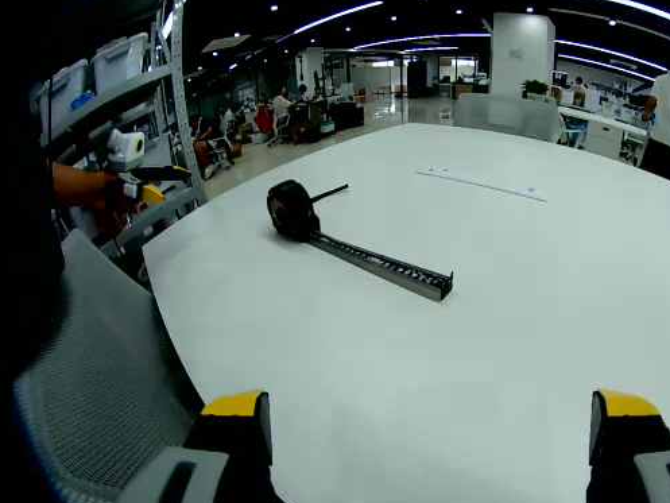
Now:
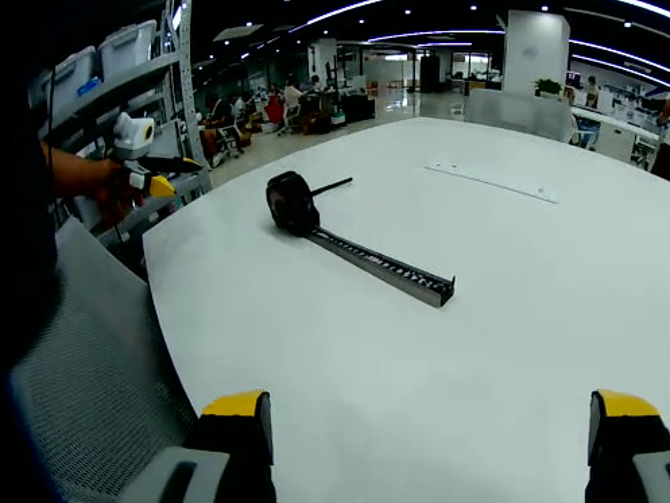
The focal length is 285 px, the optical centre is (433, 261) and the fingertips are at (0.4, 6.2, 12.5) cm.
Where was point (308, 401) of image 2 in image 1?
[310, 401]
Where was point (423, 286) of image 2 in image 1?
[423, 282]
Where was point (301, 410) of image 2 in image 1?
[304, 411]
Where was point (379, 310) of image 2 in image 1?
[382, 306]
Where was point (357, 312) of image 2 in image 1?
[362, 309]
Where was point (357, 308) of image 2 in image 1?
[361, 305]
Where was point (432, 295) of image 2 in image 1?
[432, 290]
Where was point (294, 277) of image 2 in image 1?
[298, 279]
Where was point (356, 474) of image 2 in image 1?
[359, 475]
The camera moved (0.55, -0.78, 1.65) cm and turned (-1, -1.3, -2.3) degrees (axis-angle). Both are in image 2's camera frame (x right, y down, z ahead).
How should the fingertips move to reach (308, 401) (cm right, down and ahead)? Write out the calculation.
Same point in image 1: (310, 401)
Lens distortion: too large to triangulate
Depth: about 19.4 cm
Right of the camera: about -10.1 cm
Down from the camera: about 11.3 cm
Offset = (right, down, depth) - fingertips = (-10.1, 11.3, 19.4) - (0.4, 6.2, 12.5) = (-10.5, 5.1, 6.9) cm
Between the fingers? no
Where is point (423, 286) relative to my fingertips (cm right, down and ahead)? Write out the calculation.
Same point in image 1: (423, 282)
Lens distortion: small
Corrected for the turn = (423, 282) rotated by (1, 1.3, 2.3) degrees = (429, 277)
Shift in y = 277 - 286 = -9 px, too small to triangulate
Depth: about 28.7 cm
Right of the camera = (x - centre x) * depth / focal length = (423 - 433) * 28.7 / 285 = -1.0 cm
Down from the camera = (y - centre y) * depth / focal length = (286 - 261) * 28.7 / 285 = 2.5 cm
Offset = (right, down, depth) - fingertips = (-1.0, 2.5, 28.7) - (0.4, 6.2, 12.5) = (-1.4, -3.7, 16.2) cm
Between the fingers? no
